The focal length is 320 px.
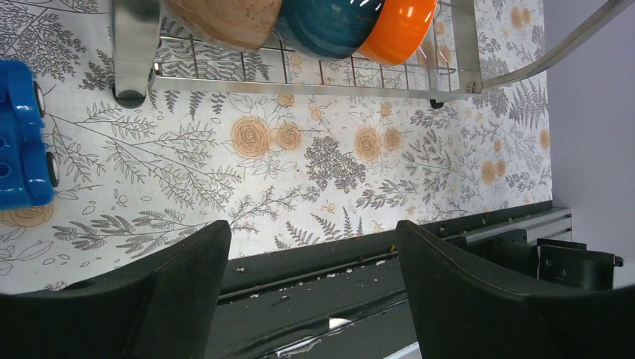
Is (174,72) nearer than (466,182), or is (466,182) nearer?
(174,72)

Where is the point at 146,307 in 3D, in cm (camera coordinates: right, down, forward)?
(-4.1, 2.9, 7.5)

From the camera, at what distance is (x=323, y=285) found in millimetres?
350

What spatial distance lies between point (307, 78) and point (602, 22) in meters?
0.278

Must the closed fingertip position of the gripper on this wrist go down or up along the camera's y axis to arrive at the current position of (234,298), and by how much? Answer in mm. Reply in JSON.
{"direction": "down", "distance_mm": 89}

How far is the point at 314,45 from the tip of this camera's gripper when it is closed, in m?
0.152

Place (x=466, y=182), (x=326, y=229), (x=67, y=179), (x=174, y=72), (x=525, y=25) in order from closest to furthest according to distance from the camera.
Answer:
(x=67, y=179) < (x=174, y=72) < (x=326, y=229) < (x=466, y=182) < (x=525, y=25)

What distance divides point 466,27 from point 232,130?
0.308 metres

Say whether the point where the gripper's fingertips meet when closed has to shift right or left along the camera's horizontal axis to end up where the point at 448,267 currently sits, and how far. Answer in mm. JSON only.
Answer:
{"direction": "right", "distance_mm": 39}

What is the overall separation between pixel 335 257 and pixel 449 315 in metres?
0.278

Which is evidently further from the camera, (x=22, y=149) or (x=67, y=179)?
(x=67, y=179)

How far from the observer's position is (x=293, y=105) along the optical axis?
0.335m

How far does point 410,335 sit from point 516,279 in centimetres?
38.7

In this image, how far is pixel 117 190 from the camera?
9.86 inches

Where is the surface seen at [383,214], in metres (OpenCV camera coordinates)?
(0.080, 0.039, 0.400)

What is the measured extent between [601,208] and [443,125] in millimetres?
450

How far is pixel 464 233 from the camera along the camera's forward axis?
1.630 ft

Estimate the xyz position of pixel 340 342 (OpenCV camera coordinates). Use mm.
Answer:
(24, 179, 358)

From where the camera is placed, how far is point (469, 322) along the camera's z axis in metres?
0.078

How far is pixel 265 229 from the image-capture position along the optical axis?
0.316 m

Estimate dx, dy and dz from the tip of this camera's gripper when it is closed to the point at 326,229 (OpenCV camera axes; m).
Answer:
(0.010, 0.032, 0.205)

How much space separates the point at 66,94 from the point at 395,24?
9.89 inches

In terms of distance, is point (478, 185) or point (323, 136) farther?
point (478, 185)

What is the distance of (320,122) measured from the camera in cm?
35.2

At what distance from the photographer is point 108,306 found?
0.201ft

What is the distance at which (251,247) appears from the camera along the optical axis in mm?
308

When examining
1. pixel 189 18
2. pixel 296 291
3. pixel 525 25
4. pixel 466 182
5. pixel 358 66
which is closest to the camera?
pixel 189 18
